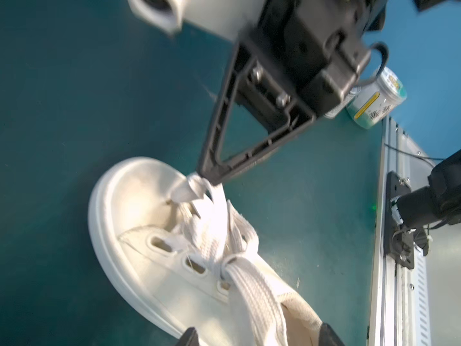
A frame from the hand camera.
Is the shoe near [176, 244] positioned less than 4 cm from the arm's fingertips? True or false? False
